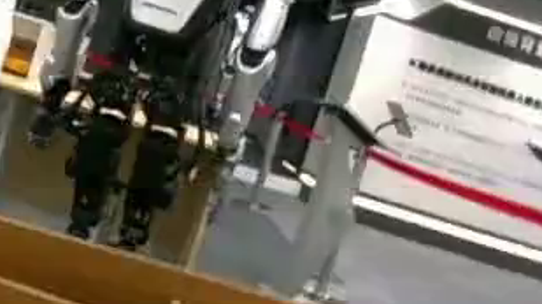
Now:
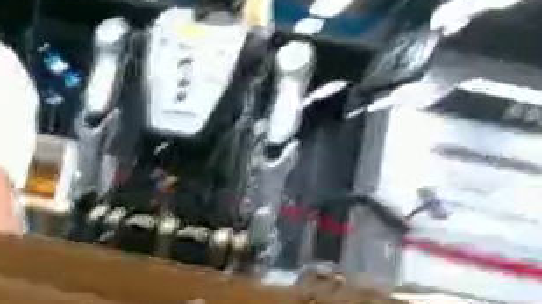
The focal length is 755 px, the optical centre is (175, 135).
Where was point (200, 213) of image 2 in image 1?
[174, 112]
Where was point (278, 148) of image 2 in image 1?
[256, 55]
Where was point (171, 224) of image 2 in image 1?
[143, 118]
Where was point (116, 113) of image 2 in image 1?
[96, 3]
